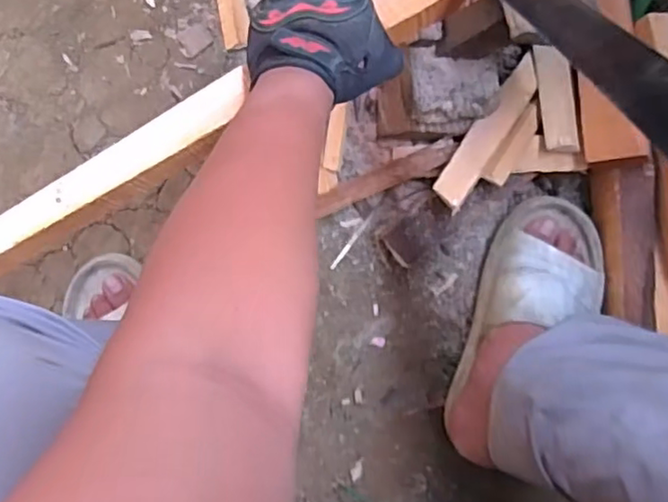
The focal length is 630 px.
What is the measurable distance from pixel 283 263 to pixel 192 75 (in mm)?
486

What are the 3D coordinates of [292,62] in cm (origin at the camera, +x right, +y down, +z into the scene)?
(-2.9, -12.9, 41.9)

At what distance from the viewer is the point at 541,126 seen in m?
0.707

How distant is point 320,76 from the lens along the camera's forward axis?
41.9cm

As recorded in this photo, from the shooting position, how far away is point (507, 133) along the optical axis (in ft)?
2.278

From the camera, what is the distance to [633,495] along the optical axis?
0.530 metres

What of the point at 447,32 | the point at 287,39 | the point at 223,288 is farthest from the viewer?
the point at 447,32

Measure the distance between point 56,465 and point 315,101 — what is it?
0.268 meters

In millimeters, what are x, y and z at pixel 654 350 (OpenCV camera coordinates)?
(264, 79, 581)

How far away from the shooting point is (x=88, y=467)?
0.209 meters

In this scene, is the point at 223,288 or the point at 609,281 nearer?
the point at 223,288

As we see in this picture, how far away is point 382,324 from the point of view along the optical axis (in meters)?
0.748

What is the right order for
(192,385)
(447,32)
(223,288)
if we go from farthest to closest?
(447,32), (223,288), (192,385)

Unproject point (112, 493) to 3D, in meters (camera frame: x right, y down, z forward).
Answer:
(-0.070, 0.075, 0.202)

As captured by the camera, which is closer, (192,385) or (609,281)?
(192,385)

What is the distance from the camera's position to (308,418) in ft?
2.446

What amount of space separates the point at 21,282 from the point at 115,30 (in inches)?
12.44

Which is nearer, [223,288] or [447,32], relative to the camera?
[223,288]

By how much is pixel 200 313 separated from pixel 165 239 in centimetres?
5.7

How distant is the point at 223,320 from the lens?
263mm

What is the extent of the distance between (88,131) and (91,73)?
72 mm

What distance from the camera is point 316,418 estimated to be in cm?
74.4

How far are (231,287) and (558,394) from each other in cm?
40.9
